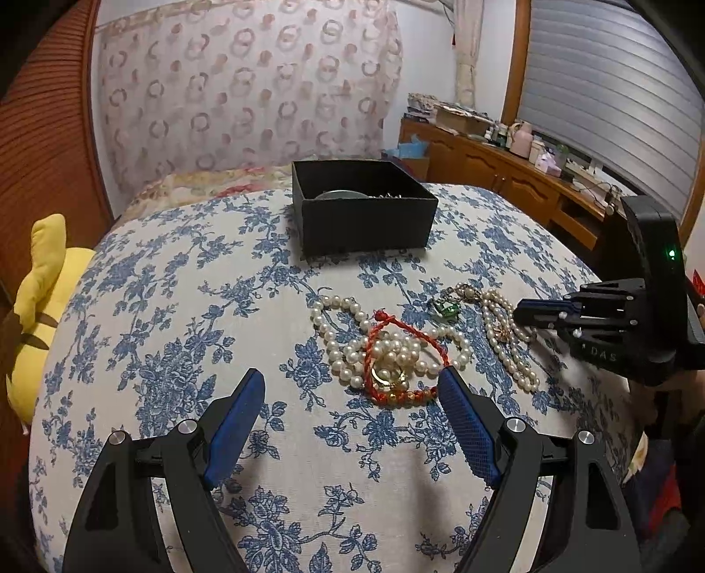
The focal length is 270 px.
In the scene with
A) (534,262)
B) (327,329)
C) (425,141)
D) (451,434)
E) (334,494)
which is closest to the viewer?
(334,494)

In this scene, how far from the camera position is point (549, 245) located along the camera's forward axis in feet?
1.10

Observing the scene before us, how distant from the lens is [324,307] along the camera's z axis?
0.20 m

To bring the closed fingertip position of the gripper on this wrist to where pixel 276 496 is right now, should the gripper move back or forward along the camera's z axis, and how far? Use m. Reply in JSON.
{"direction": "back", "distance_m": 0.024}

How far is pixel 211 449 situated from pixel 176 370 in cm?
11.5

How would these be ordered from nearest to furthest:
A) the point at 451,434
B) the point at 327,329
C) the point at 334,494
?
the point at 334,494 < the point at 451,434 < the point at 327,329

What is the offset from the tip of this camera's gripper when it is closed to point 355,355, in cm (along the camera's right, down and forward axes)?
(0.2, -0.1, 3.4)

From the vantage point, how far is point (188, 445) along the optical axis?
0.198 feet

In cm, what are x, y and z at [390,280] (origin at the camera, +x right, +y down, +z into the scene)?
(3.3, -1.6, 23.3)

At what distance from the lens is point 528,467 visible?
0.167ft

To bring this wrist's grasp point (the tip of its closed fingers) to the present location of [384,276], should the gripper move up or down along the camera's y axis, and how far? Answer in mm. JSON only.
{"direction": "up", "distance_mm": 55}

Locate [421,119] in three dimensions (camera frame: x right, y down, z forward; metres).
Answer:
(0.561, -1.463, 1.797)

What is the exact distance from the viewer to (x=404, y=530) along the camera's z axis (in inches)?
3.82

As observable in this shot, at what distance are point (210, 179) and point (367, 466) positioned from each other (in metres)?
1.39

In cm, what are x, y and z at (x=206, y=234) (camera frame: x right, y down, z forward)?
(-16.4, -7.3, 26.7)

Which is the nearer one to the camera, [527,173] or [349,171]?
[349,171]

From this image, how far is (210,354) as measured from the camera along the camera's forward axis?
0.16 m

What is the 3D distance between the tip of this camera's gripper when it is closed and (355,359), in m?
0.03

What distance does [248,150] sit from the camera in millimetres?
1710

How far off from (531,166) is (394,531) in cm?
165.1

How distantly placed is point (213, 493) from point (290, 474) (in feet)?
0.15

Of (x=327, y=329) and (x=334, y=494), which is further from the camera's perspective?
(x=327, y=329)

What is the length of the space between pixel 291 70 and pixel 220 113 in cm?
59.7

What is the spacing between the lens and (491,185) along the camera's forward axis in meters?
1.36

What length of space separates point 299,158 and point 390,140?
80.9cm

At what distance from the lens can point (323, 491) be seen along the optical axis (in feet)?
0.36

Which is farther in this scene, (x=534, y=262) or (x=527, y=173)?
(x=527, y=173)
